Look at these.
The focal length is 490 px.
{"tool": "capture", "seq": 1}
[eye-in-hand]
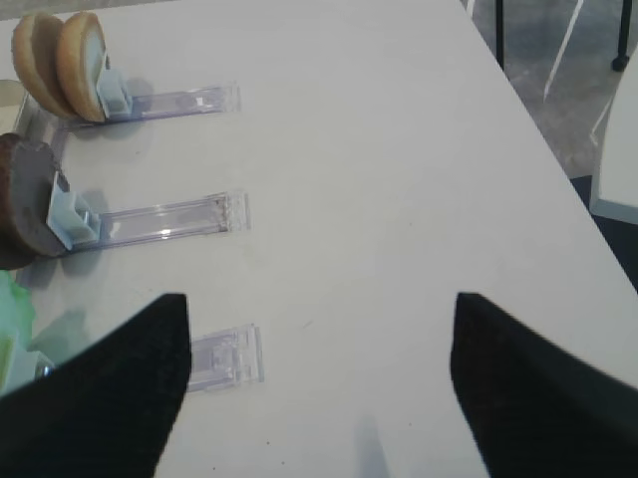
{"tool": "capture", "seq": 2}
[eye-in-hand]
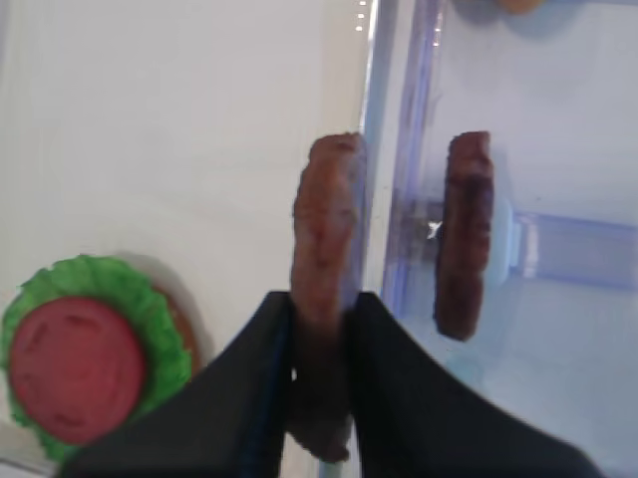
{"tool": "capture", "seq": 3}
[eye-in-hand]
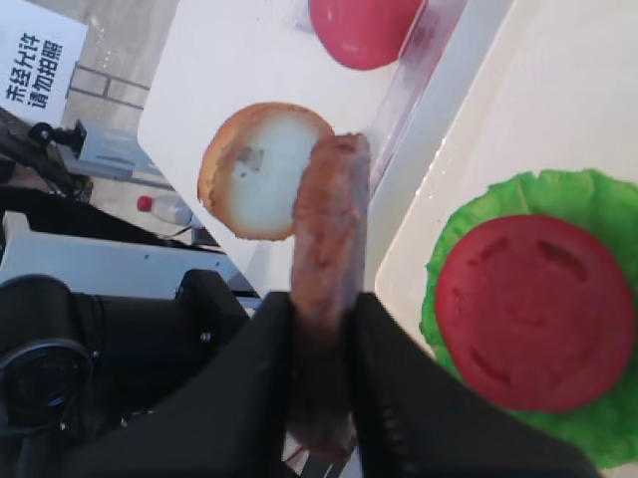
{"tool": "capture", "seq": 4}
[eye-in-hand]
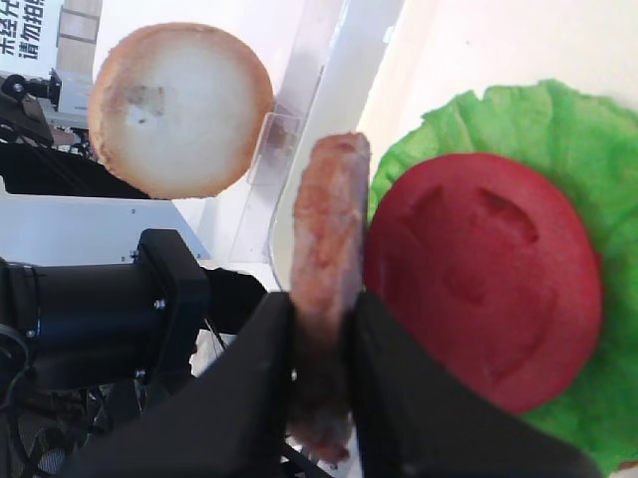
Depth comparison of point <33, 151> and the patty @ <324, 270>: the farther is point <33, 151>.
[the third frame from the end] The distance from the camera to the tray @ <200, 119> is 29.1 cm.
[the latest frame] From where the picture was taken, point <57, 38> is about 305.7 cm away.
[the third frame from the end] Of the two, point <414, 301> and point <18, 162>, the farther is point <18, 162>.
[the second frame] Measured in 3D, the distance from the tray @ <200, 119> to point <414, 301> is 16.3 cm.
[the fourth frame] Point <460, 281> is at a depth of 15.2 cm.
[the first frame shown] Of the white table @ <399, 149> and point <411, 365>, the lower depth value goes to point <411, 365>.
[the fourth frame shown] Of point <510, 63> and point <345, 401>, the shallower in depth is point <345, 401>.
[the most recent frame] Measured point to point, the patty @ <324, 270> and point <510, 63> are 11.9 cm apart.
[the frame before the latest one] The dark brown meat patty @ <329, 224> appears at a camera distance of 10.8 cm.
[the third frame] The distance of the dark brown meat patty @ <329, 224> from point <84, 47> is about 375.0 cm.
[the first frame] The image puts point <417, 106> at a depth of 47.4 cm.
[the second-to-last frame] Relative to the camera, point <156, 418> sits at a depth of 6.7 cm.
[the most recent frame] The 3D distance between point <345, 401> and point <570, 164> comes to 9.0 cm.
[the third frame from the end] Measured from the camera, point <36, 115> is 31.2 cm away.
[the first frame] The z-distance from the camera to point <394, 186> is 41.2 cm.
